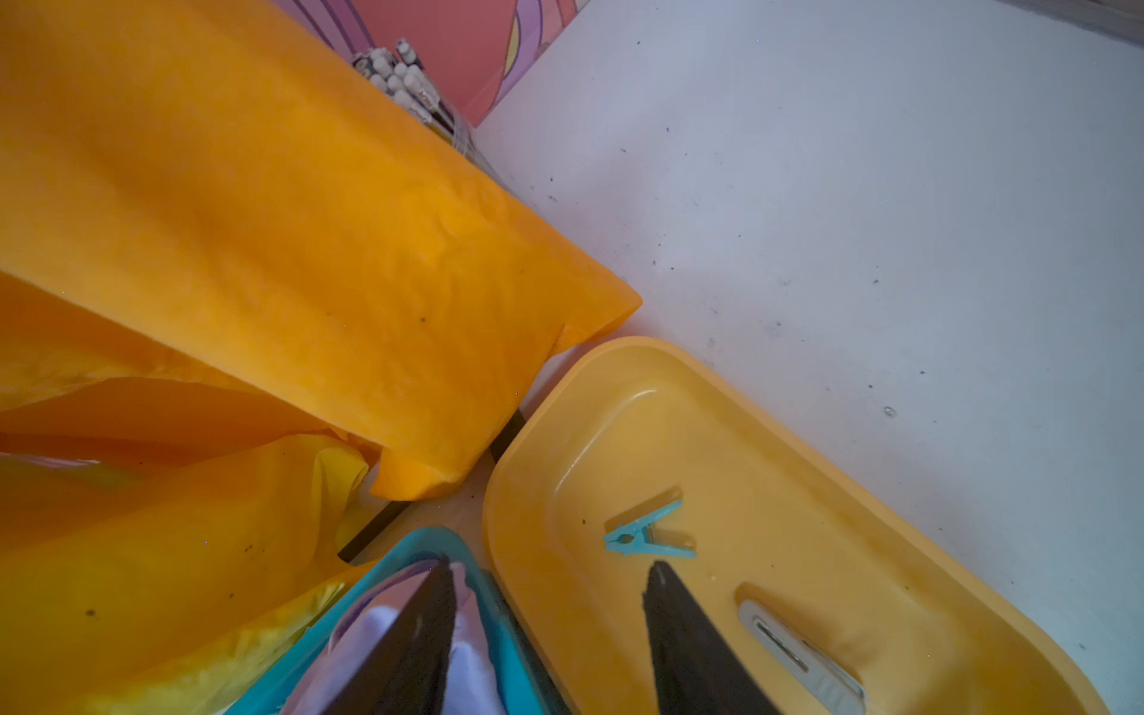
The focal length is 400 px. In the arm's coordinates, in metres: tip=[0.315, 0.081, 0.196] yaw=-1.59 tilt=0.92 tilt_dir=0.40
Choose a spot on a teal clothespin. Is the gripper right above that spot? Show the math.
Teal clothespin: at (647, 534)
Going straight down, the gripper lands at: (692, 542)
Offset right in the image ≈ -0.028 m
Offset up in the image ≈ 0.003 m
Image right, in the arm's axes = (cos(yaw), sin(yaw)) = (cos(-1.59), sin(-1.59)) = (-0.019, -1.000)
Image up, in the arm's axes = (-sin(yaw), cos(yaw)) = (1.000, -0.019)
Move = offset right × image right + offset up × image up = -0.028 × (-0.019, -1.000) + 0.003 × (1.000, -0.019) = (0.004, 0.028) m
Target = tip + move = (0.315, 0.081) + (0.004, 0.028) = (0.319, 0.109) m
Length of the move = √(0.004² + 0.028²) = 0.028 m
Lined up (within 0.02 m)? 0.028 ≥ 0.02, so no
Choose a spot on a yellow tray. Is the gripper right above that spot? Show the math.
Yellow tray: at (835, 558)
Going straight down, the gripper lands at: (692, 542)
Offset right in the image ≈ 0.073 m
Offset up in the image ≈ -0.005 m
Image right, in the arm's axes = (cos(yaw), sin(yaw)) = (cos(-1.59), sin(-1.59)) = (-0.019, -1.000)
Image up, in the arm's axes = (-sin(yaw), cos(yaw)) = (1.000, -0.019)
Move = offset right × image right + offset up × image up = 0.073 × (-0.019, -1.000) + (-0.005) × (1.000, -0.019) = (-0.006, -0.073) m
Target = tip + move = (0.315, 0.081) + (-0.006, -0.073) = (0.309, 0.008) m
Length of the move = √((-0.006)² + (-0.073)²) = 0.073 m
Lined up (within 0.02 m)? 0.073 ≥ 0.02, so no
